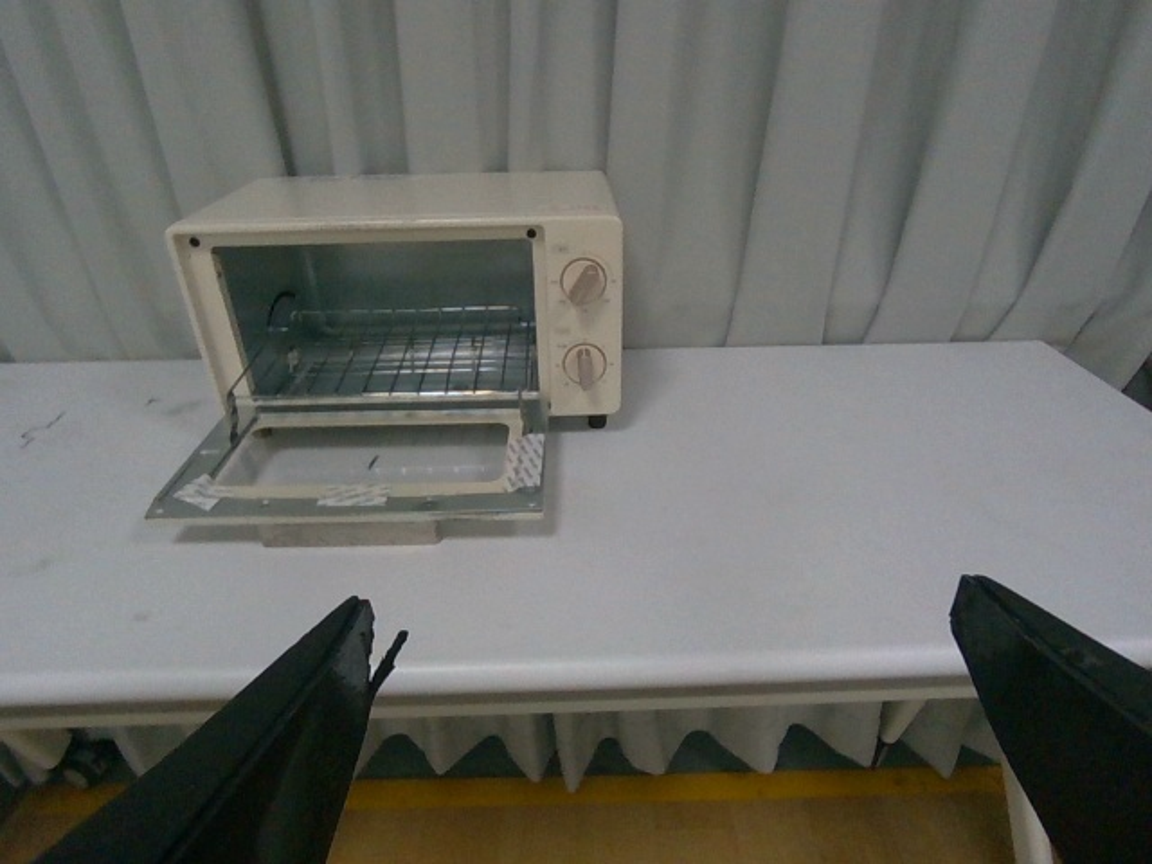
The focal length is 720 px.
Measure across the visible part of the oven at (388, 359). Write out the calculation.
True size ≈ 35.1 cm
Edges: (204, 359), (620, 359)
Size in the image = 620 - 204 = 416 px
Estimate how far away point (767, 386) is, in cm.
77.7
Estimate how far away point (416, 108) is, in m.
0.677
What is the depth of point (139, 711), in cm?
43.9
